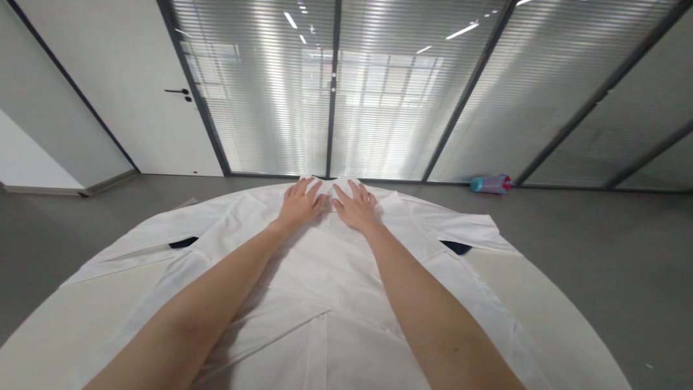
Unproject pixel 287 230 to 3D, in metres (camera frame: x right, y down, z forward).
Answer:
(-0.111, 0.088, 0.369)

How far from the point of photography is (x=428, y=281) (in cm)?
28.7

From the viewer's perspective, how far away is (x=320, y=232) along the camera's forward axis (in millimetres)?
421

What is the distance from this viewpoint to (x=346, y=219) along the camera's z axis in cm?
43.0

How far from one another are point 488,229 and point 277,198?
523mm

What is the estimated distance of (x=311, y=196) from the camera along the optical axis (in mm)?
444

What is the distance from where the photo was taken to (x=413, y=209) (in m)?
0.509

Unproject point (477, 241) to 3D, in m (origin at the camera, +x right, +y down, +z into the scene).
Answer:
(0.280, 0.133, 0.448)

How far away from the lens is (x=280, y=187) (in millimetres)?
592

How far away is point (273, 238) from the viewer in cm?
34.0

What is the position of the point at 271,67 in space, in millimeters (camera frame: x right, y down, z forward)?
(-1070, -2399, 3023)

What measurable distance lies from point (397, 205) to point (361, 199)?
107 millimetres

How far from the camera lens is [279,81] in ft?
10.651

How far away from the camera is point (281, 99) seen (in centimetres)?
340.0

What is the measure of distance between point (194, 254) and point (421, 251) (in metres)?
0.416
